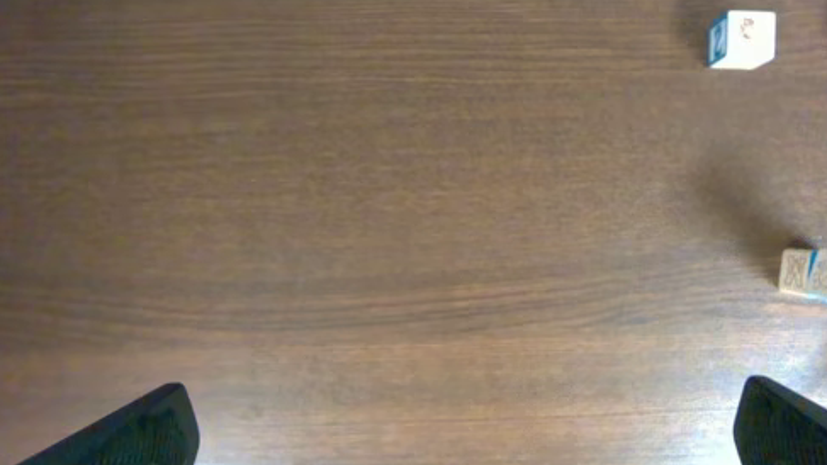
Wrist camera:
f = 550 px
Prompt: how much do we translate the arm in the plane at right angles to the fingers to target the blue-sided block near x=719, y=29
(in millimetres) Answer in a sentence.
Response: Translate 167 millimetres right and 24 millimetres up.

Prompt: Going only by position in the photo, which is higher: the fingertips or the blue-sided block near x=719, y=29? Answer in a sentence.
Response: In the photo, the blue-sided block near x=719, y=29 appears higher than the fingertips.

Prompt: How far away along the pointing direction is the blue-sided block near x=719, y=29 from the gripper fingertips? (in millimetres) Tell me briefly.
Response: Roughly 315 millimetres.

